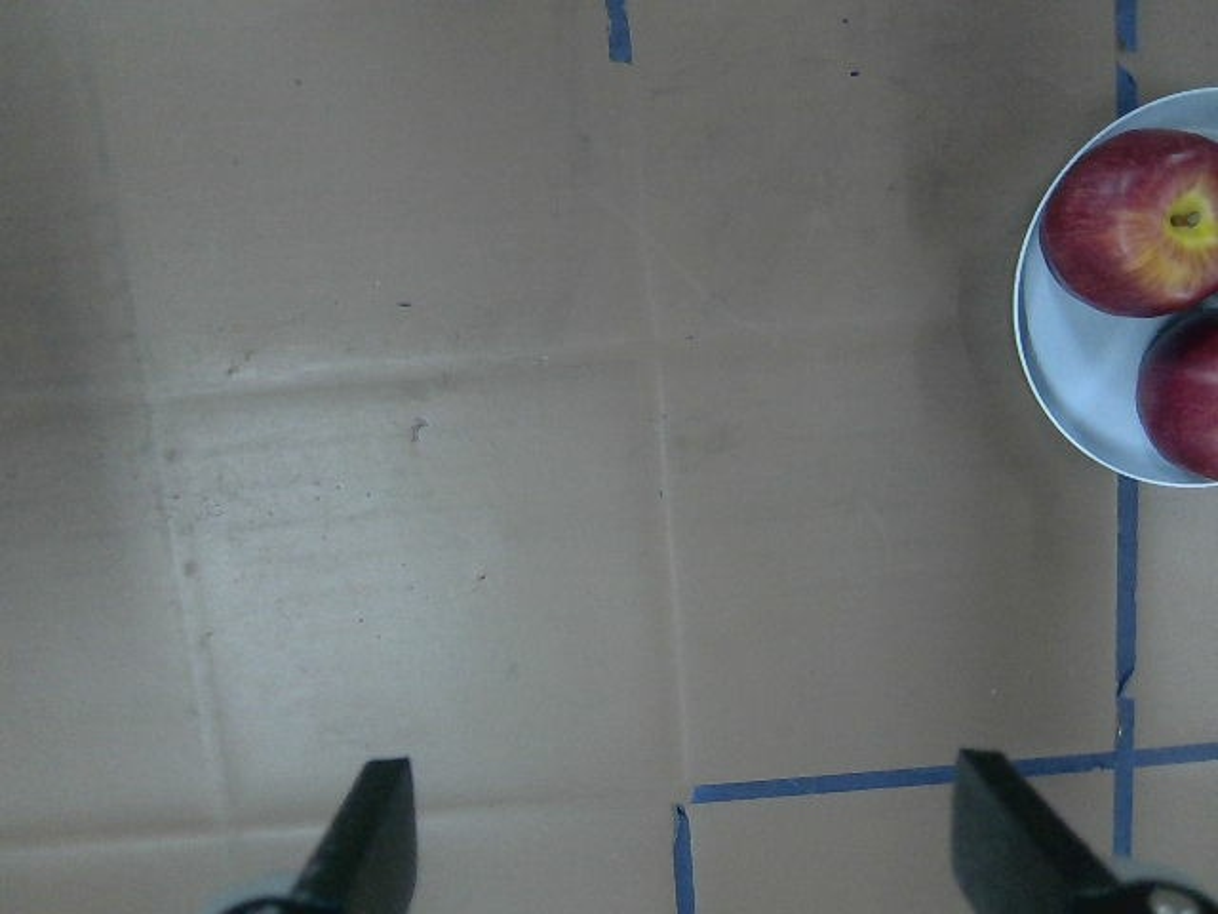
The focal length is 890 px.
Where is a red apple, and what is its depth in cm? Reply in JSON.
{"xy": [1131, 214], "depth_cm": 35.8}
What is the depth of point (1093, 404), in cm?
43.4
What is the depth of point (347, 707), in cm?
46.6
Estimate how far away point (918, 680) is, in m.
0.464
